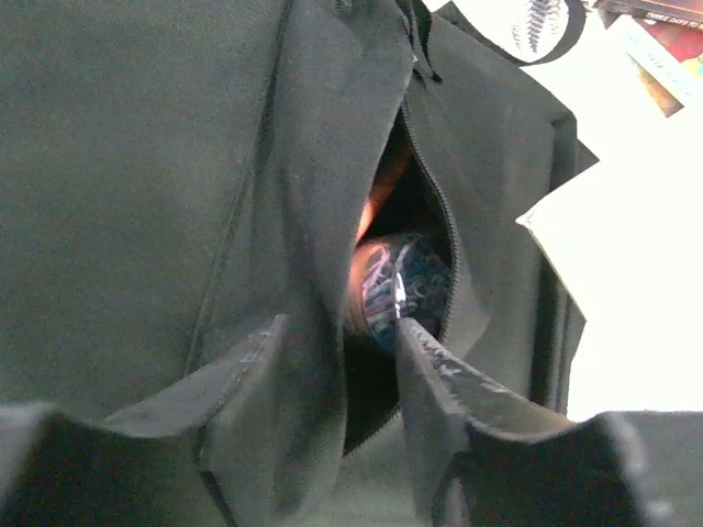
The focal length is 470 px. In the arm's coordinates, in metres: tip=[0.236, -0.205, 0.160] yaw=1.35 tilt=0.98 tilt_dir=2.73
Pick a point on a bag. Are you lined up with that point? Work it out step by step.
Bag: at (79, 166)
Going straight down, the gripper lands at: (313, 322)
Gap right in the picture: about -0.090 m
Gap up in the picture: about 0.059 m
Picture right, in the arm's axes = (cos(yaw), sin(yaw)) = (cos(1.35), sin(1.35)) = (0.219, 0.976)
Picture up, in the arm's axes = (-sin(yaw), cos(yaw)) = (-0.976, 0.219)
Move = gap right * picture right + gap up * picture up = -0.090 * (0.219, 0.976) + 0.059 * (-0.976, 0.219) = (-0.077, -0.075) m
New position = tip + move = (0.236, -0.205) + (-0.077, -0.075) = (0.159, -0.280) m
Distance to move = sqrt((-0.077)^2 + (-0.075)^2) = 0.107 m
Lined up (within 0.02 m)? 0.107 >= 0.02, so no
